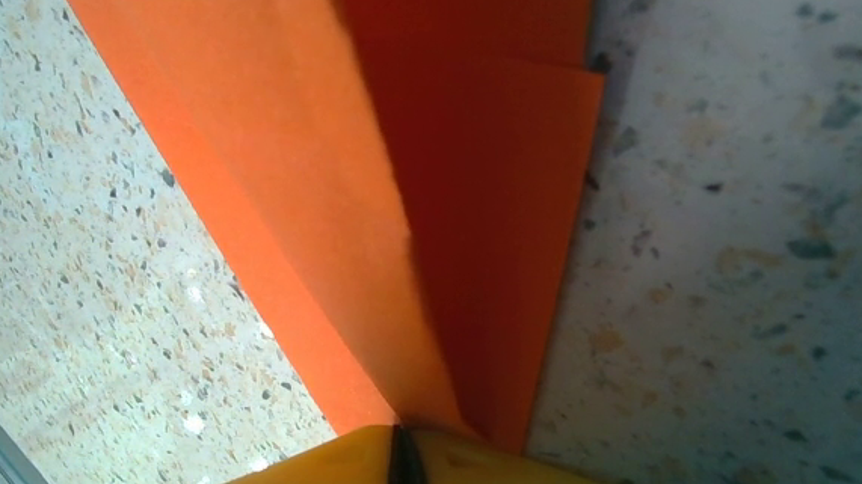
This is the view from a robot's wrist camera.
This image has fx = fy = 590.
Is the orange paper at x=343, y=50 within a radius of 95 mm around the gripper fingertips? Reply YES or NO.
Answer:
YES.
